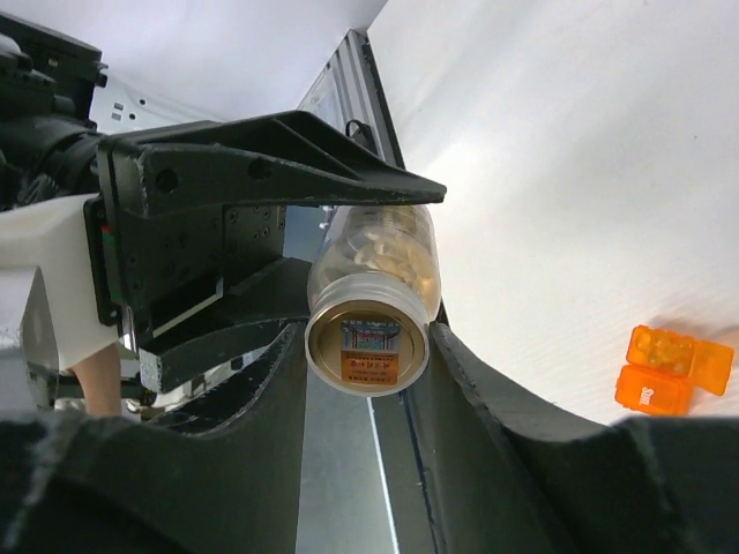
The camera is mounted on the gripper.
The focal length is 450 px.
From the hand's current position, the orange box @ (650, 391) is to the right.
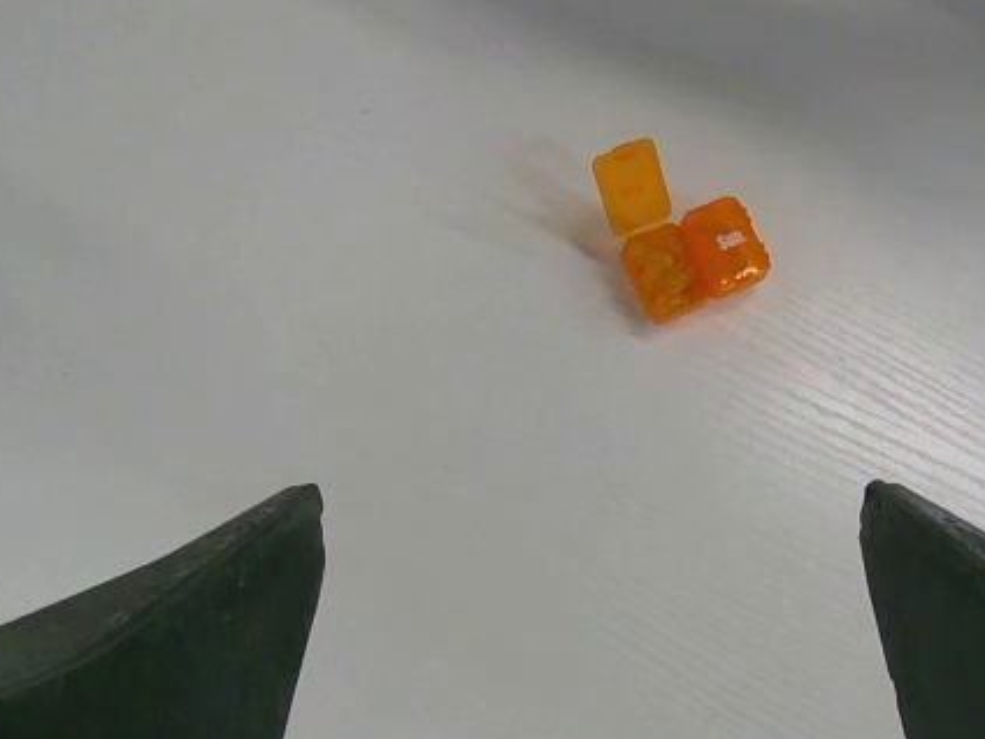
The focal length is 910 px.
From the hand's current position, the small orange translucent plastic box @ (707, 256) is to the right.
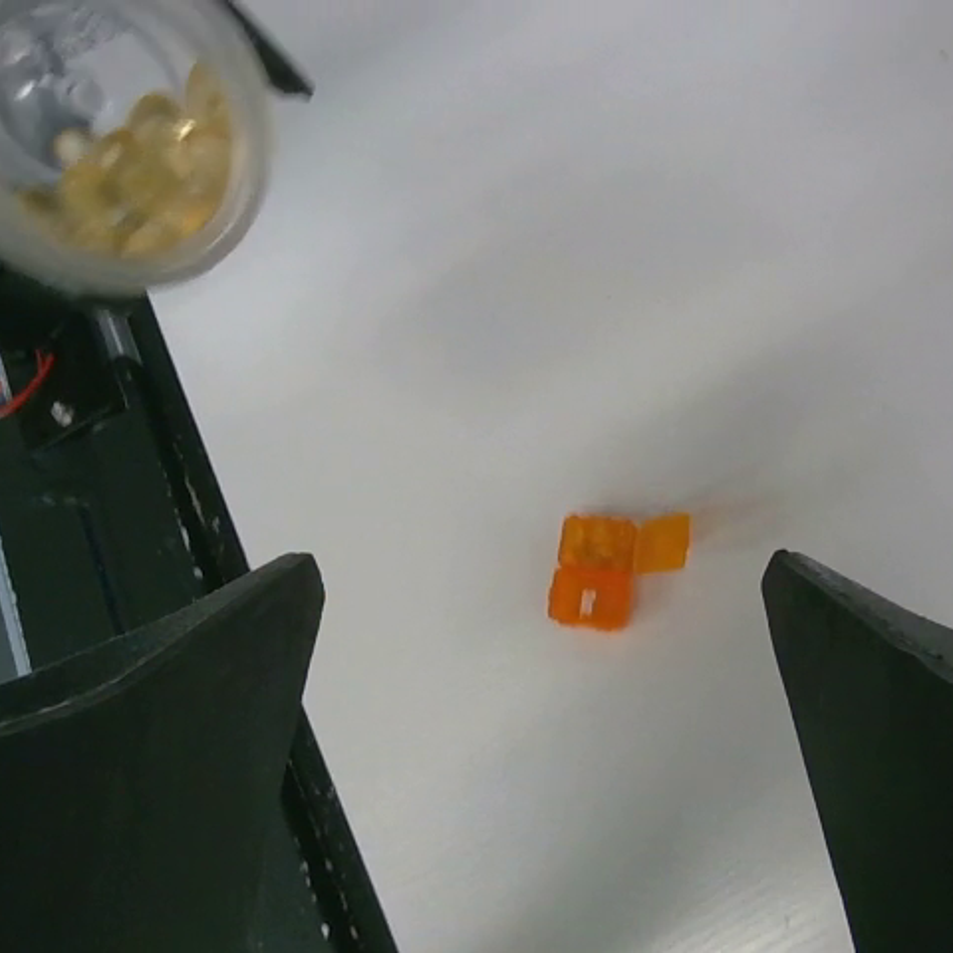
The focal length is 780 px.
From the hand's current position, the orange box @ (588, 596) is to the right.
